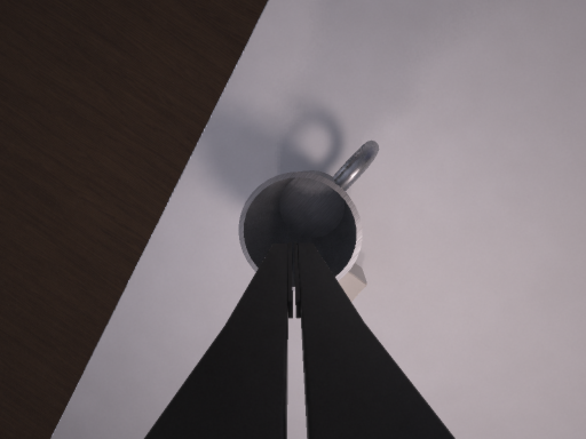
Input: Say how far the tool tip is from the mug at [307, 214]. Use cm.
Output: roughly 14.0 cm
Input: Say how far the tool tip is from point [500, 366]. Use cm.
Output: roughly 29.3 cm
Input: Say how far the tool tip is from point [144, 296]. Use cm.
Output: roughly 27.7 cm
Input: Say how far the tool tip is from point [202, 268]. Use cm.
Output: roughly 20.6 cm
